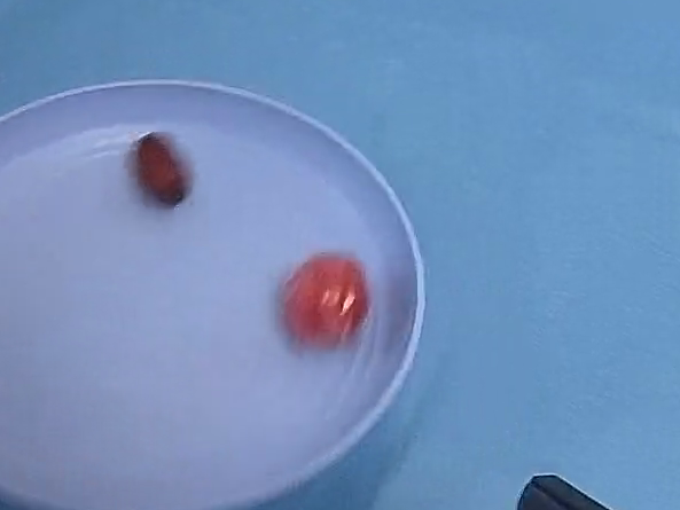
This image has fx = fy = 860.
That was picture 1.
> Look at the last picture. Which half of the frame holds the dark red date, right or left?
left
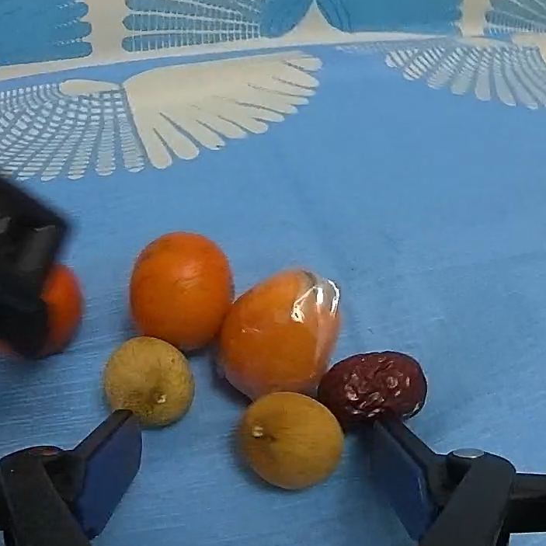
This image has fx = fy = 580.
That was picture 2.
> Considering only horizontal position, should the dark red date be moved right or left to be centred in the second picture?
left
